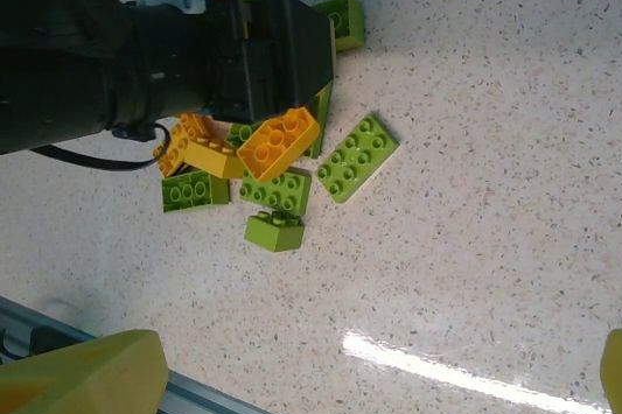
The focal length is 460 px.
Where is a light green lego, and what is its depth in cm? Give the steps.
Position in the image: (193, 189)
Edges: (191, 172), (197, 206)
Apparent size = √((197 − 191)² + (206 − 172)²) = 35 px
Real size ≈ 3.1 cm
Depth = focal length × real size ÷ apparent size = 460 × 3.1 ÷ 35 = 40.7 cm
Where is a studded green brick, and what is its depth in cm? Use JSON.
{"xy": [284, 194], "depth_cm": 36.2}
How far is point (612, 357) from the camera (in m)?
0.09
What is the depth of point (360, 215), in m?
0.34
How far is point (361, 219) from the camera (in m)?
0.34
